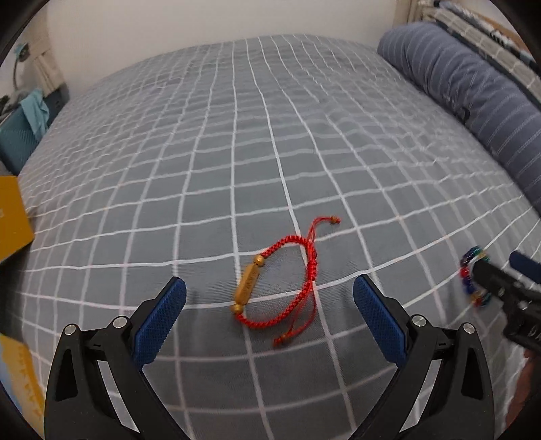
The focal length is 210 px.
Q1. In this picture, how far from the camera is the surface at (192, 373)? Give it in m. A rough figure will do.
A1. 0.10 m

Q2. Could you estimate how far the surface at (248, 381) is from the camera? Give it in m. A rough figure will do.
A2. 0.10 m

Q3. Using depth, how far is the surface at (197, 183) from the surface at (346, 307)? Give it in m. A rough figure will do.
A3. 0.18 m

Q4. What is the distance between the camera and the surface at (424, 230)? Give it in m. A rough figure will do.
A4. 0.16 m

